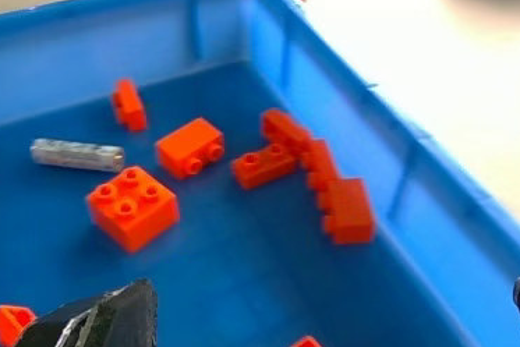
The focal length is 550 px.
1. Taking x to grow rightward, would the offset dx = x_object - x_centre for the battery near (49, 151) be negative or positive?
negative
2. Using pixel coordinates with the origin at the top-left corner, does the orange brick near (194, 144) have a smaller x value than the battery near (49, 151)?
no
